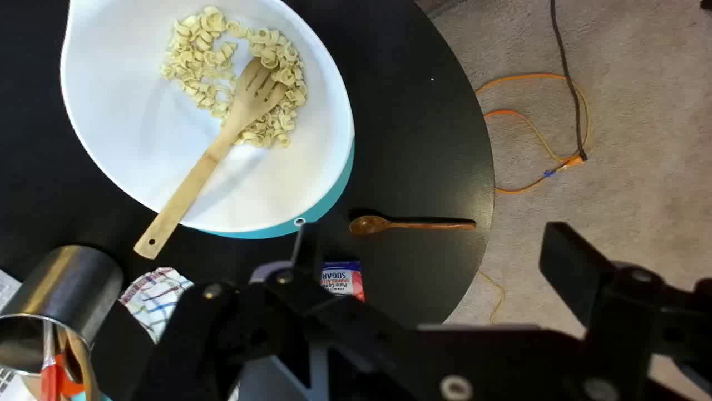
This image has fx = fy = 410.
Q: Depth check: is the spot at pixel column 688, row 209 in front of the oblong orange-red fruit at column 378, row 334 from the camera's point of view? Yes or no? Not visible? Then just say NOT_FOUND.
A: NOT_FOUND
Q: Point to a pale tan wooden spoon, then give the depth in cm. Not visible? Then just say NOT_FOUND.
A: column 197, row 175, 49 cm
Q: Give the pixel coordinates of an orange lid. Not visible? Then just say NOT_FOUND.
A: NOT_FOUND
